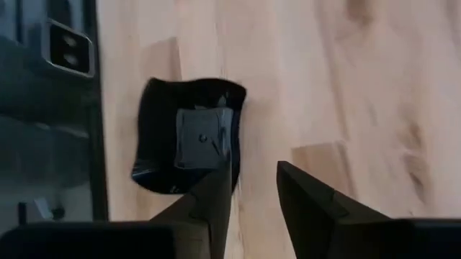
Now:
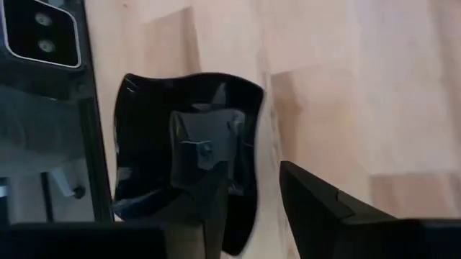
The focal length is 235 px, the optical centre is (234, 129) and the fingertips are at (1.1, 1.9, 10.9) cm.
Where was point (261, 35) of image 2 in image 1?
[223, 56]
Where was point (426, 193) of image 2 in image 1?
[325, 158]
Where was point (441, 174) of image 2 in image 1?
[333, 144]
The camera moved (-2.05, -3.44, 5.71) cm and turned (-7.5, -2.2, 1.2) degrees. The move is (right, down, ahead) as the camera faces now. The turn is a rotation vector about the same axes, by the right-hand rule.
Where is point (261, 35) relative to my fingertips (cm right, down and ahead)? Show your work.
Same point in image 1: (223, 56)
Lens distortion: small
Corrected for the turn = (223, 56) rotated by (7.5, 2.2, -1.2) degrees = (230, 21)
Shift in x = 230 - 261 = -31 px
Pixels from centre = 230 - 234 = -4 px
Depth = (focal length * move right - pixels from centre * move ahead) / shift = (235 * (-2.05) - (-4) * 5.71) / (-31) = (-481.75 - (-22.84)) / (-31) = -458.91 / (-31) = 14.8 cm
Right of the camera = (x - centre x) * depth / focal length = (261 - 234) * 14.8 / 235 = 1.7 cm
Down from the camera = (y - centre y) * depth / focal length = (35 - 129) * 14.8 / 235 = -5.9 cm
From the fingertips = (right, down, depth) - fingertips = (1.7, -5.9, 14.8) - (1.1, 1.9, 10.9) = (0.6, -7.8, 3.9) cm
Between the fingers? no
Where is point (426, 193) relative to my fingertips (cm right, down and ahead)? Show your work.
Same point in image 1: (325, 158)
Lens distortion: small
Corrected for the turn = (325, 158) rotated by (7.5, 2.2, -1.2) degrees = (335, 125)
Shift in x = 335 - 426 = -91 px
Pixels from centre = 335 - 234 = 101 px
Depth = (focal length * move right - pixels from centre * move ahead) / shift = (235 * (-2.05) - 101 * 5.71) / (-91) = (-481.75 - 576.71) / (-91) = -1058.46 / (-91) = 11.6 cm
Right of the camera = (x - centre x) * depth / focal length = (426 - 234) * 11.6 / 235 = 9.5 cm
Down from the camera = (y - centre y) * depth / focal length = (193 - 129) * 11.6 / 235 = 3.2 cm
From the fingertips = (right, down, depth) - fingertips = (9.5, 3.2, 11.6) - (1.1, 1.9, 10.9) = (8.4, 1.3, 0.7) cm
Between the fingers? no
